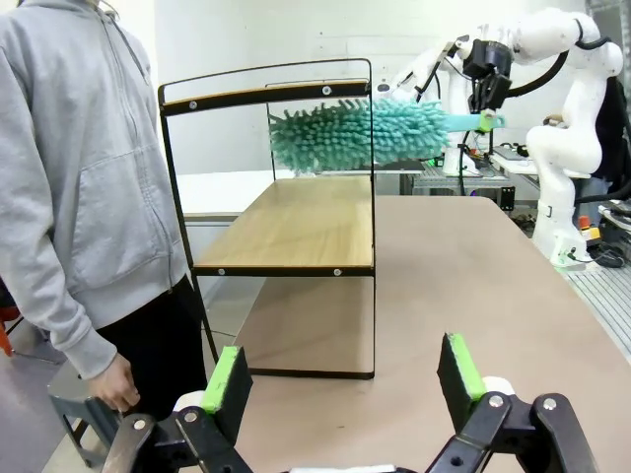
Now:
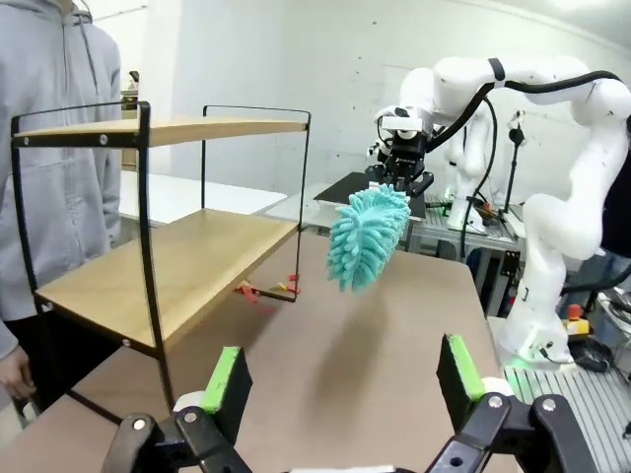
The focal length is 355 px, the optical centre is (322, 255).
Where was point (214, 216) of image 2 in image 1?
[290, 181]
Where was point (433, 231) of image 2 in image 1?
[432, 181]
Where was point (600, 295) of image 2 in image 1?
[600, 206]
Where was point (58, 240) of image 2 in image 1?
[142, 231]
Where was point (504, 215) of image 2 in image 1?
[490, 157]
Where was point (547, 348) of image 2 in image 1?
[573, 252]
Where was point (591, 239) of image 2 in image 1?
[595, 157]
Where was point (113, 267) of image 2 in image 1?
[251, 227]
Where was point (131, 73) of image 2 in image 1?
hidden
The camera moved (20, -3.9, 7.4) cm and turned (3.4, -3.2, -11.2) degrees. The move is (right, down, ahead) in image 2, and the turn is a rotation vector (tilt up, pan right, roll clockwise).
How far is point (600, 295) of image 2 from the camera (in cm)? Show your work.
In image 1: (600, 206)
Lens distortion: too large to triangulate
Depth ~ 92.5 cm
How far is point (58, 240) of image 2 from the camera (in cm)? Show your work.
In image 1: (142, 231)
Lens distortion: too large to triangulate
Depth ~ 51.5 cm
